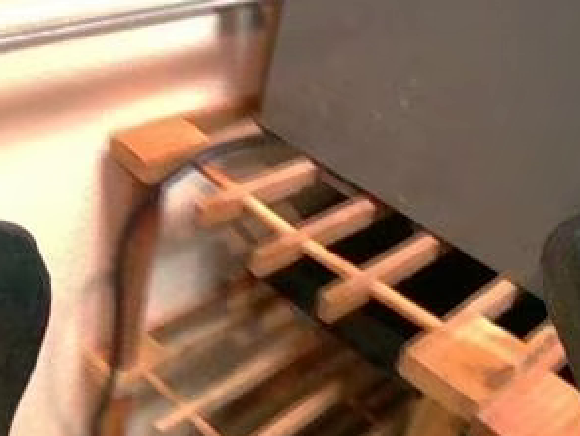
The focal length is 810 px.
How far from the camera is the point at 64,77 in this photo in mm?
428

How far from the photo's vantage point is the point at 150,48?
18.16 inches

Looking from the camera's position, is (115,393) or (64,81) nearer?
(64,81)

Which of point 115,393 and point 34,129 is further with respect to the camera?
point 115,393

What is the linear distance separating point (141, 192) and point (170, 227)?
0.170 ft

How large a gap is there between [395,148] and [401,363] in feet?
0.425

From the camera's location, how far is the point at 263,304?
617 mm

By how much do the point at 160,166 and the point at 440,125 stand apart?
6.13 inches

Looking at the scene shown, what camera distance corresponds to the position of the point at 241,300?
610 mm

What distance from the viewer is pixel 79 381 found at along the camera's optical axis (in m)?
0.607

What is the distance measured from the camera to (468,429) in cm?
34.8

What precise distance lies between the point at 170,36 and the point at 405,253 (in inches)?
7.24

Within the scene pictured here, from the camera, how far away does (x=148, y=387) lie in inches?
24.53

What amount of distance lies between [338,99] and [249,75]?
0.078 m

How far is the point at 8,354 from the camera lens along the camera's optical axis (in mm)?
85

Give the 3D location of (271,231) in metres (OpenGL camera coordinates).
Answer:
(-0.012, -0.008, -0.457)

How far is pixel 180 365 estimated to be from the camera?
0.619 metres

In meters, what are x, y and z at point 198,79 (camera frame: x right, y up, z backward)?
(-0.058, 0.086, -0.500)

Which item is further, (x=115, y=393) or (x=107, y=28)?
(x=115, y=393)

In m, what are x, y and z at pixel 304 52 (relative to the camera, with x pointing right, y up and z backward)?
(0.008, 0.095, -0.460)

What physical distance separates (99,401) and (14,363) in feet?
1.845
